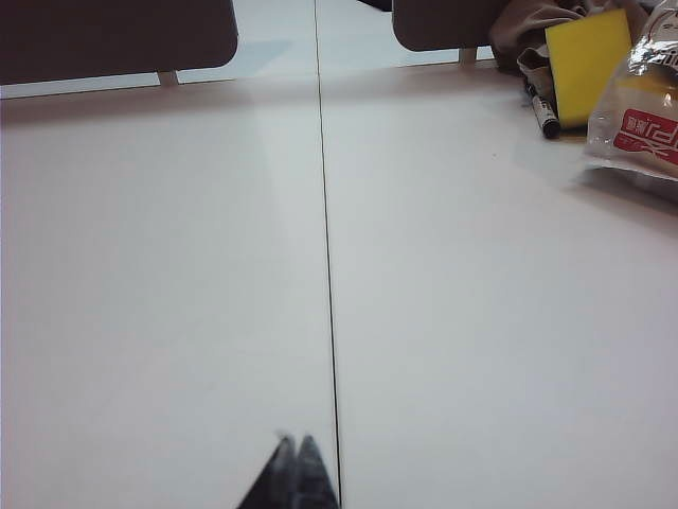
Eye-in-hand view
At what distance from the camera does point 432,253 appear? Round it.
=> 33 centimeters
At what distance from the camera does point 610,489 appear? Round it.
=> 20 centimeters
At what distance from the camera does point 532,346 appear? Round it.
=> 26 centimeters
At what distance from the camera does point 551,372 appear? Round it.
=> 24 centimeters
